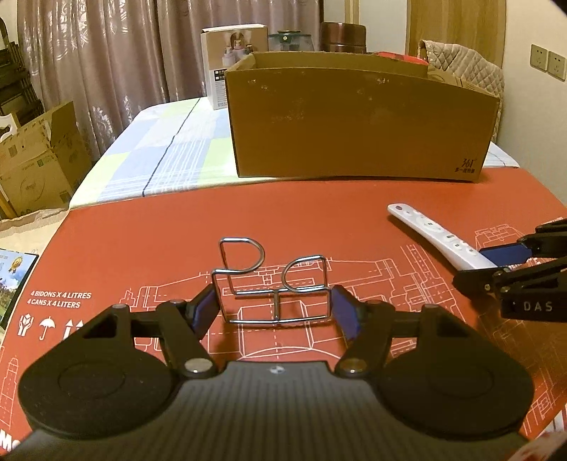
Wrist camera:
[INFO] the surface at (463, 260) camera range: 17.2 cm.
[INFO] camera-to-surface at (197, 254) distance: 22.3 cm.
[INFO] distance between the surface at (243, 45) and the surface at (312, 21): 103.6 cm.
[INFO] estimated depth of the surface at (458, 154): 26.9 cm.
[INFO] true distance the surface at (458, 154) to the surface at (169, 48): 136.5 cm.
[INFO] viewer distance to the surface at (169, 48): 104.8 cm.
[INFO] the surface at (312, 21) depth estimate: 112.4 cm.
